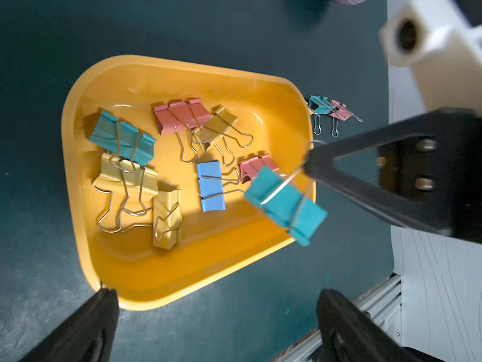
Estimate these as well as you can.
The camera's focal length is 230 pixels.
Question: Camera's-eye view: which sideways move, left or right, would risk hitting the teal clip?
Answer: Right

Question: If this photo were printed mirror-reversed across a two-page spread, which page would the box at (115,258) be on, right or left?
Answer: Right

